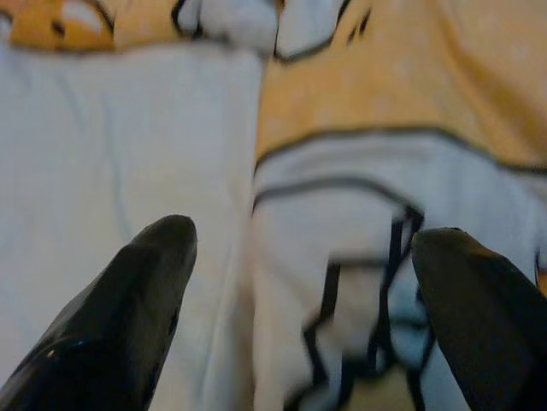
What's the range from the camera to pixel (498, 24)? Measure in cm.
19.9cm.

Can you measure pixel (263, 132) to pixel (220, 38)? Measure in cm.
10.8cm.

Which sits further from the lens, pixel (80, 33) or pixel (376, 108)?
Pixel (80, 33).

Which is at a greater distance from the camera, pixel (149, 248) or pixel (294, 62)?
Pixel (294, 62).

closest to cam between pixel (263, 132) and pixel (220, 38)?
Pixel (263, 132).

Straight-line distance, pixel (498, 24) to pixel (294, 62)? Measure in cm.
11.9cm.

